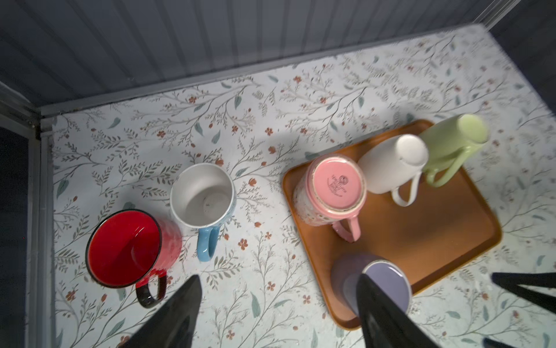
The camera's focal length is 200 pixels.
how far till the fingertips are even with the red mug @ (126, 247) It's 159 mm.
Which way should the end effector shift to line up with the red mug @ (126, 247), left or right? Left!
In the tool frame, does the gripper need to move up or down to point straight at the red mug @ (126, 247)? It's down.
